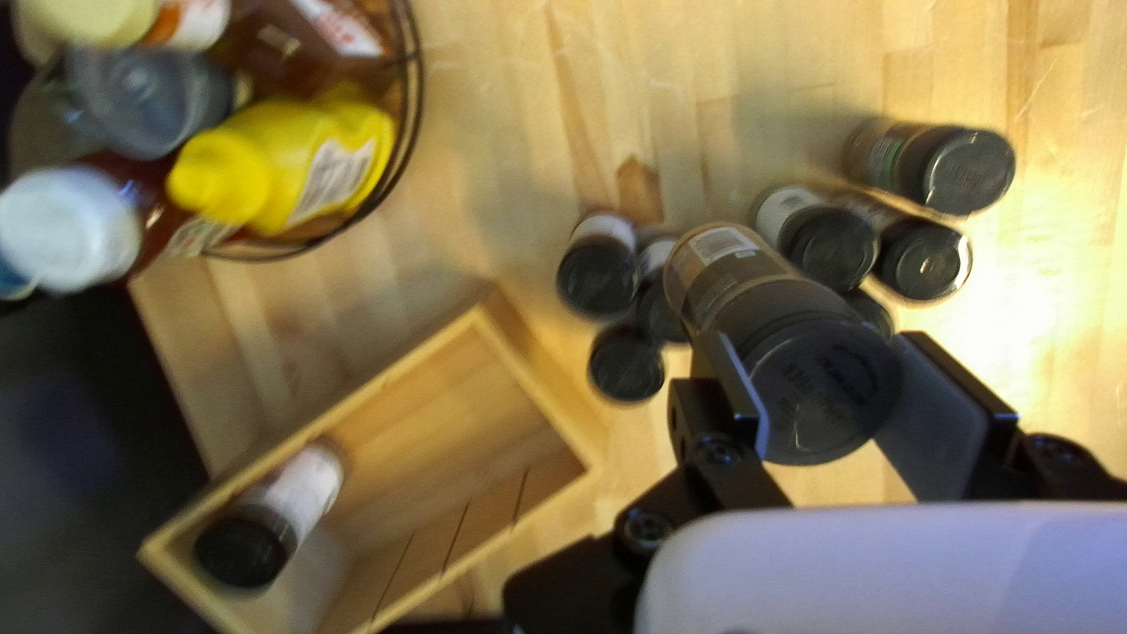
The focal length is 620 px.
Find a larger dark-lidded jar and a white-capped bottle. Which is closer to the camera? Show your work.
Larger dark-lidded jar: pixel (751, 282), depth ≈ 17.9 cm
White-capped bottle: pixel (70, 223), depth ≈ 26.9 cm
Comparison: 17.9 < 26.9
Closer to the camera: larger dark-lidded jar
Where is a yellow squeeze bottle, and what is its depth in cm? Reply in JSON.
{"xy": [282, 165], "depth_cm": 28.5}
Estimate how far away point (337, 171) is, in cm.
32.9
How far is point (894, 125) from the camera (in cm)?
34.5
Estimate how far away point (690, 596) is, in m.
0.07
